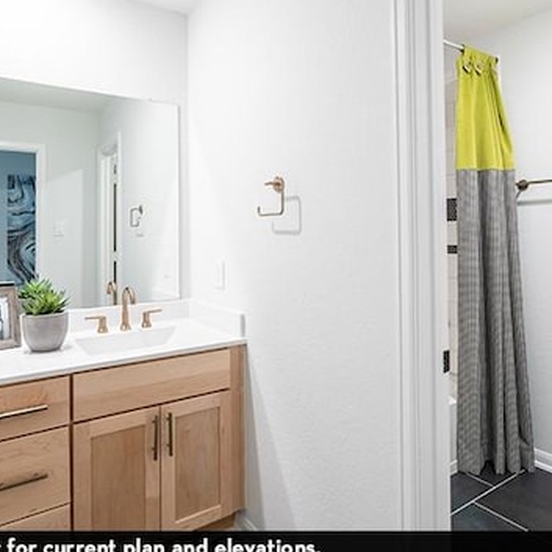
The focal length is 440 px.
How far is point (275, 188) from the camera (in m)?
1.628
